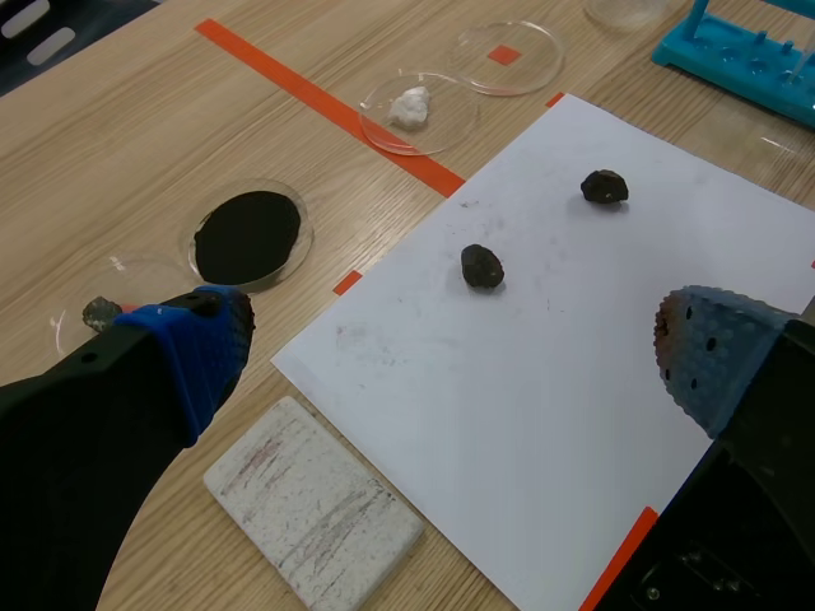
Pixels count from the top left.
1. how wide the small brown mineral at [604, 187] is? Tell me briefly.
Around 2.7 cm across.
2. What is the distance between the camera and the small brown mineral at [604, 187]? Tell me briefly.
Approximately 31.5 cm.
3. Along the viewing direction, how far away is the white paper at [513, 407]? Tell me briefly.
Looks like 26.8 cm.
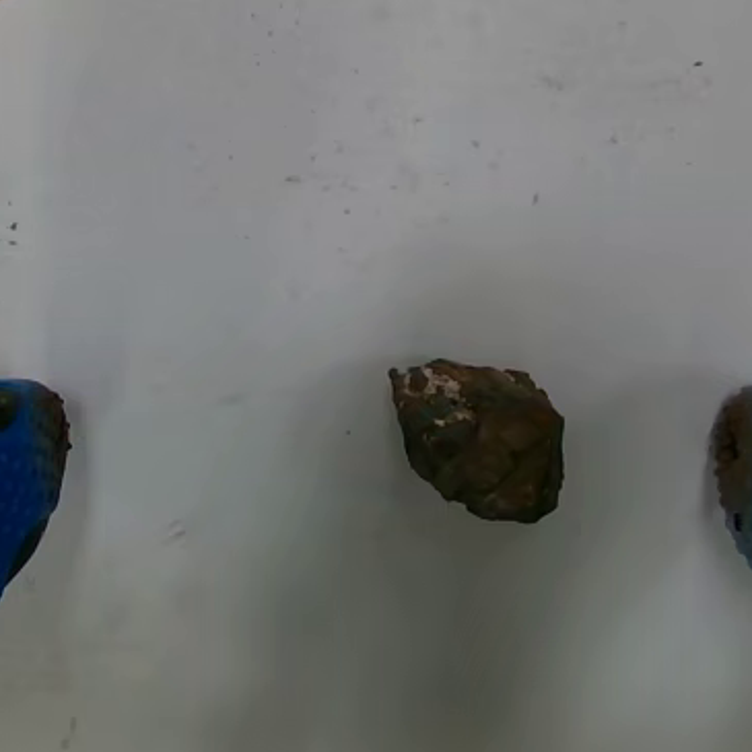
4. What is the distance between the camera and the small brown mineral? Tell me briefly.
Approximately 9.8 cm.
